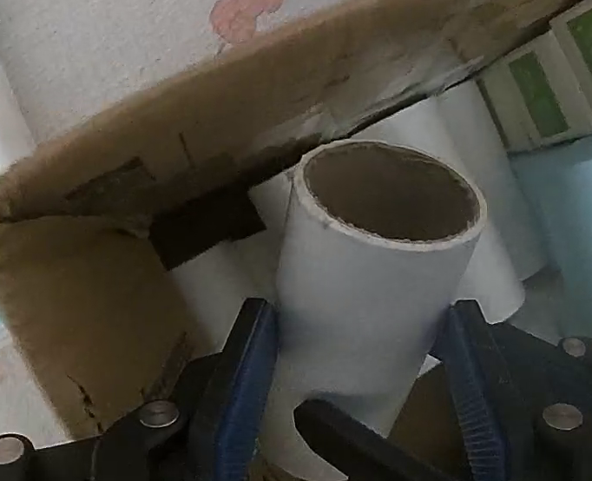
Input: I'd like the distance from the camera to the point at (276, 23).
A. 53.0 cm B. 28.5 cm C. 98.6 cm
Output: B
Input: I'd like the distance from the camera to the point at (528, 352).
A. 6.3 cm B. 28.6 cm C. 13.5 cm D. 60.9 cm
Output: C
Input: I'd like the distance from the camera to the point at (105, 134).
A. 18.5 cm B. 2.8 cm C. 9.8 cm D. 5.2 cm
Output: C
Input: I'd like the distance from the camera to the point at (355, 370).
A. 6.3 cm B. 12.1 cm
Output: B
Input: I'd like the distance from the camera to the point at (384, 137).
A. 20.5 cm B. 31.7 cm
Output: A
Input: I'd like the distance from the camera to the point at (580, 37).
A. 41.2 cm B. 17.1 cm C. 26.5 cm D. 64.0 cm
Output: B
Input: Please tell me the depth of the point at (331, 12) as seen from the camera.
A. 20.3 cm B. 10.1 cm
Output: B
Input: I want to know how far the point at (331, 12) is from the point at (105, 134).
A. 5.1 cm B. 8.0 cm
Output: A
